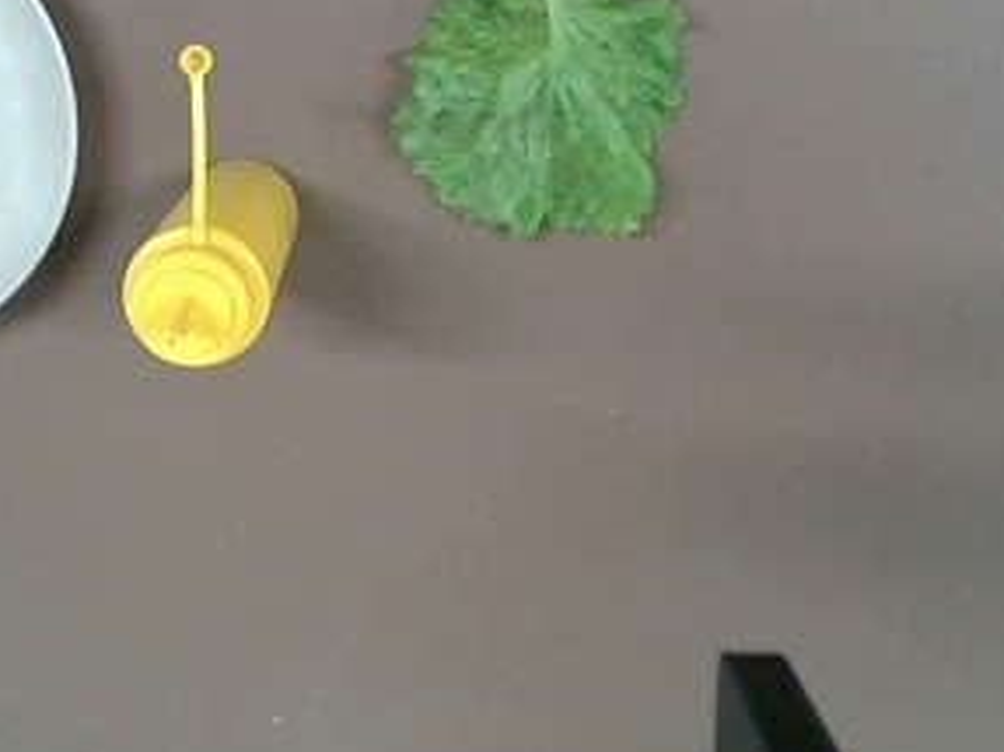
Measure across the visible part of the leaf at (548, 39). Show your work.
True size ≈ 10.4 cm
Opposite edges: (442, 1), (679, 86)
Apparent size = √((679 - 442)² + (86 - 1)²) = 252 px
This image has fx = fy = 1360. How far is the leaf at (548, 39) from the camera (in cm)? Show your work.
Depth = focal length · true size / apparent size = 1360 · 10.4 / 252 = 56.1 cm
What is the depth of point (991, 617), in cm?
60.3
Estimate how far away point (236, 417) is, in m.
0.596
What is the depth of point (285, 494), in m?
0.602
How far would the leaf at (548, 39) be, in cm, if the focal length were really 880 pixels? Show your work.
Depth = focal length · true size / apparent size = 880 · 10.4 / 252 = 36.3 cm
